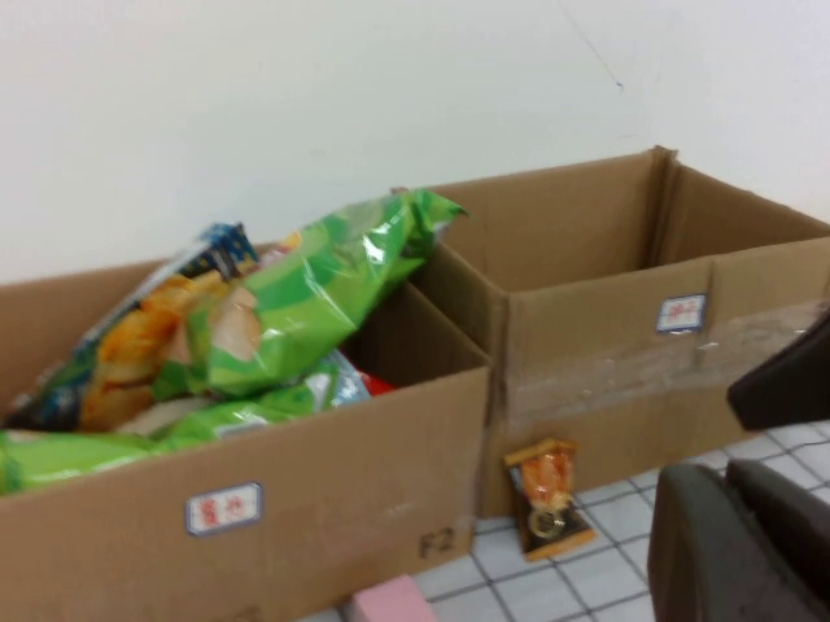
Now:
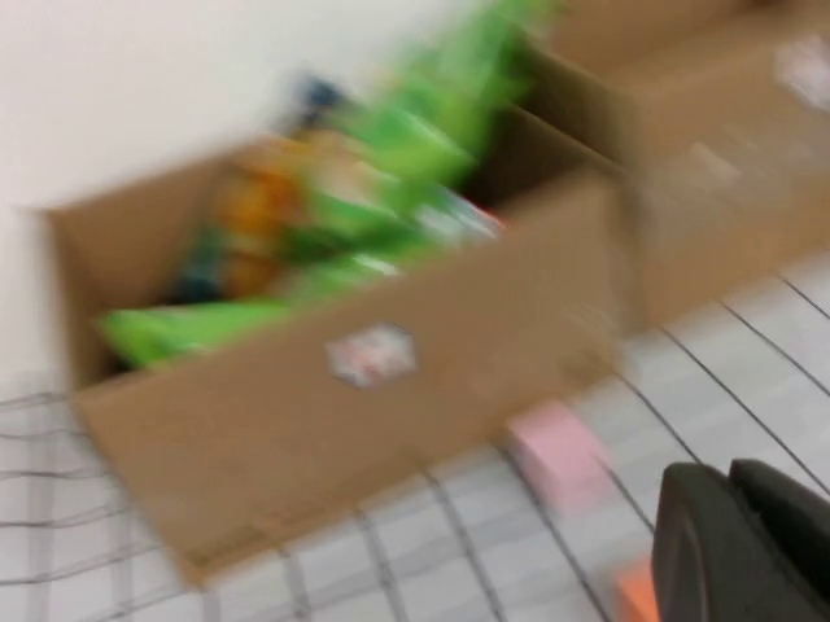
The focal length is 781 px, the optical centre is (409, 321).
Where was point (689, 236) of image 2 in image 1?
[547, 429]
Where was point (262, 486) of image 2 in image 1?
out of view
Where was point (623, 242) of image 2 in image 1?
[487, 429]
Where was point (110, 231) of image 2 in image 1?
out of view
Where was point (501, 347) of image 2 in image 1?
[358, 517]
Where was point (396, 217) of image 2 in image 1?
[275, 374]
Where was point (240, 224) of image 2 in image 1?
[114, 354]
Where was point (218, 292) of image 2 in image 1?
[76, 419]
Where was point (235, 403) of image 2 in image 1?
[70, 549]
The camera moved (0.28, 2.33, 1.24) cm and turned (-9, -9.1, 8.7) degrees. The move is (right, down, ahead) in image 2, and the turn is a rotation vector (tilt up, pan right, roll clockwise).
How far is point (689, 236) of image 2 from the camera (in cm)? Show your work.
Match in image 1: (547, 429)
Lens distortion: small
With the camera's turn undone = (547, 429) rotated by (9, 9.1, -8.7) degrees = (684, 275)
Disparity in y = 275 - 236 = 39 px
Pixels from centre = 275 - 321 = -46 px
Depth = (focal length * move down - pixels from centre * move ahead) / disparity = (781 * 2.33 - (-46) * 1.24) / 39 = (1819.73 - (-57.04)) / 39 = 1876.77 / 39 = 48.1 cm
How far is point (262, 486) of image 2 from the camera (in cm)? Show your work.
Match in image 1: out of view, so can't triangulate
Depth: about 41.9 cm
